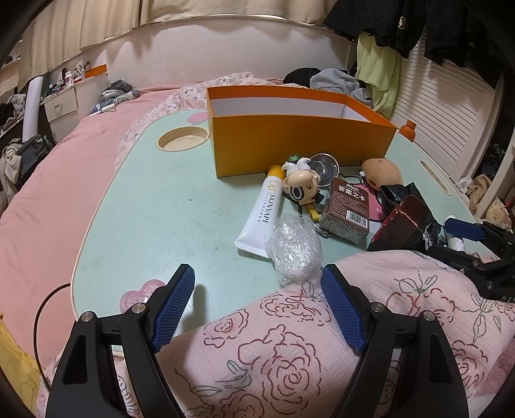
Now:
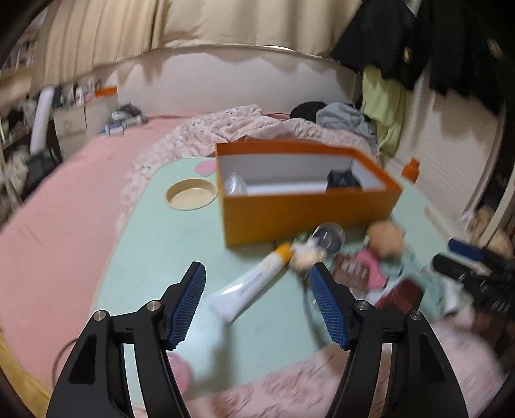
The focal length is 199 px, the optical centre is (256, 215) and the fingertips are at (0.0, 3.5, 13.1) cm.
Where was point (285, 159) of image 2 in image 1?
[276, 102]
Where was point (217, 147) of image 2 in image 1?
[208, 92]
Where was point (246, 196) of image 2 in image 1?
[236, 116]
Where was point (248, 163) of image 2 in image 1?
[240, 103]
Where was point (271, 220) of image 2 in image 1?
[262, 144]
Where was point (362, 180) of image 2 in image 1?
[355, 119]
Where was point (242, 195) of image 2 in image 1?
[232, 116]
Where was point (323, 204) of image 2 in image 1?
[315, 132]
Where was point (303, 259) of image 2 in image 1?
[295, 177]
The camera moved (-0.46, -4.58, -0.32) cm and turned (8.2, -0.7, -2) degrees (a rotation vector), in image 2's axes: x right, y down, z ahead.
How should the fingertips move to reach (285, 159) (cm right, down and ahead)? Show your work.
In image 1: (276, 102)
Lens distortion: too large to triangulate
Estimated depth ≈ 29.1 cm
Right of the camera ≈ 4.3 cm
Down from the camera ≈ -8.5 cm
Offset = (right, down, depth) − fingertips = (4.3, -8.5, 29.1) − (0.0, 3.5, 13.1) = (4.3, -12.0, 16.0) cm
Between the fingers? no
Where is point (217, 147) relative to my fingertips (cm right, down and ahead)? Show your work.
In image 1: (208, 92)
Lens distortion: too large to triangulate
Estimated depth ≈ 25.2 cm
Right of the camera ≈ -5.3 cm
Down from the camera ≈ -9.3 cm
Offset = (right, down, depth) − fingertips = (-5.3, -9.3, 25.2) − (0.0, 3.5, 13.1) = (-5.3, -12.8, 12.1) cm
Between the fingers? no
